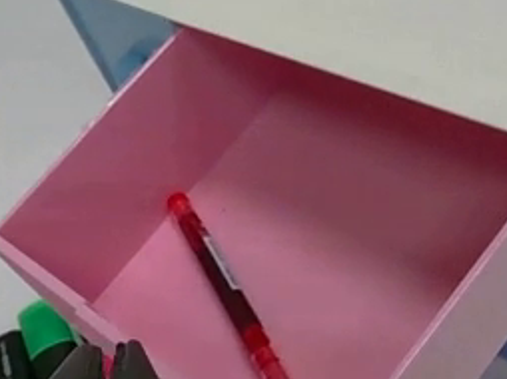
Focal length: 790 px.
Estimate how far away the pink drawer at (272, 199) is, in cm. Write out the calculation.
True size ~ 15.9 cm
Edge pixels: (131, 79), (478, 373)
Apparent size = sqrt((478 - 131)**2 + (373 - 79)**2) = 455 px
Distance = focal length * true size / apparent size = 790 * 15.9 / 455 = 27.6 cm
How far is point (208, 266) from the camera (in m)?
0.314
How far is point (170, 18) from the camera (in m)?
0.296
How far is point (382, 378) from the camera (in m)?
0.268
